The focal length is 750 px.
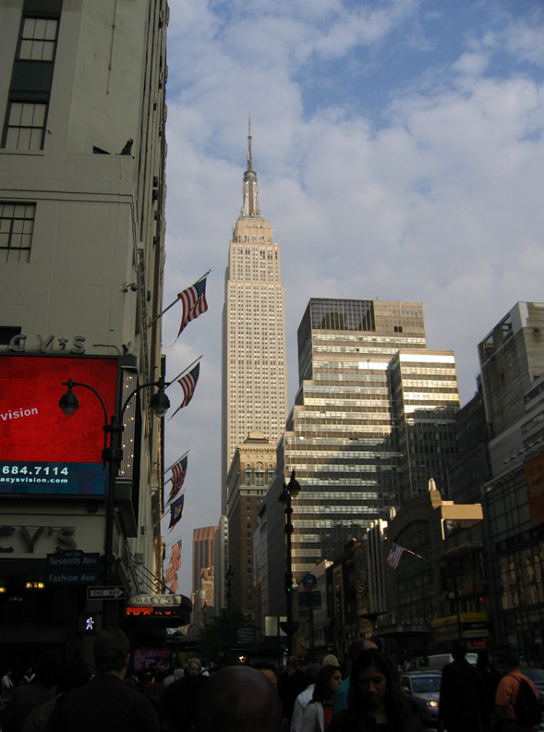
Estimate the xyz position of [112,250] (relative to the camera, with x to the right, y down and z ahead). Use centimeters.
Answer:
(-628, -452, 2942)

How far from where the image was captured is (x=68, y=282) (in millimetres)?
28516

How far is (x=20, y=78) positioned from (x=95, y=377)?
47.8 ft

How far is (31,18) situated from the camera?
111 feet

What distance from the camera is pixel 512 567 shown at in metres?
62.8

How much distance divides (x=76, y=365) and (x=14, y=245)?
19.8 ft

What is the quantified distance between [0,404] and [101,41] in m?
18.0

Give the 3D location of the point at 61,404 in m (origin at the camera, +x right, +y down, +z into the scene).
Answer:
(-5.31, 0.97, 18.88)

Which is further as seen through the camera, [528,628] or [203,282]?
[528,628]

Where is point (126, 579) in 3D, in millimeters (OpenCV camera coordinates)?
(-6162, 8990, 31625)

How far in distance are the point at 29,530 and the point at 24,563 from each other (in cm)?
133

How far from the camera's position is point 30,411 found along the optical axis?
26.4 meters

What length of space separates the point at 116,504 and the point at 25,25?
71.8ft

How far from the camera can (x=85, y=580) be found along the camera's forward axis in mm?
17625

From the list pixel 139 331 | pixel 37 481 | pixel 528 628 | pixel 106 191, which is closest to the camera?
pixel 37 481

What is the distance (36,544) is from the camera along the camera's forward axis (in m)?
25.3

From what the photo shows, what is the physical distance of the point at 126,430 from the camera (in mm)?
29359

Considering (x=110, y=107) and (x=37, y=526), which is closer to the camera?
(x=37, y=526)

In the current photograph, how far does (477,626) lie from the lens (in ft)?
219

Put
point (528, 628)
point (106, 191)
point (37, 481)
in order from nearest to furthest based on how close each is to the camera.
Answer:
point (37, 481), point (106, 191), point (528, 628)

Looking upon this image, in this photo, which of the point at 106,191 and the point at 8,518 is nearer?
the point at 8,518

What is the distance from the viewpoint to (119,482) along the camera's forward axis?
26.3m

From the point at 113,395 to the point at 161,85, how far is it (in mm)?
37568
